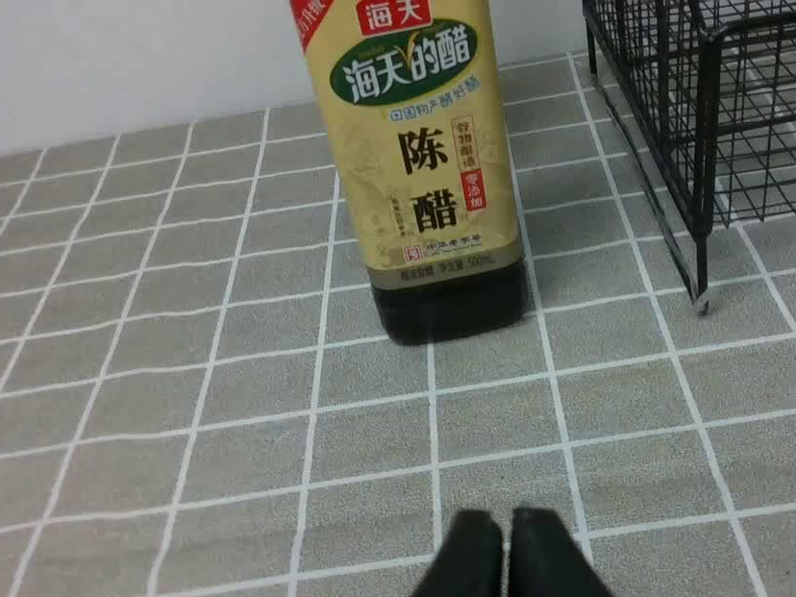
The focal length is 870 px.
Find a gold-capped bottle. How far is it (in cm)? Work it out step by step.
Position in the image: (428, 173)
Opposite edges: (338, 175), (509, 150)
Size in the image = sqrt((509 - 338)^2 + (175 - 150)^2) = 173 px
Physical size: about 6.8 cm
Distance from the camera = focal length * physical size / size in the image = 870 * 6.8 / 173 = 34.2 cm
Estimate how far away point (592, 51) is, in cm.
56.5
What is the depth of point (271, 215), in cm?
48.7
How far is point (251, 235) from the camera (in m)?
0.48
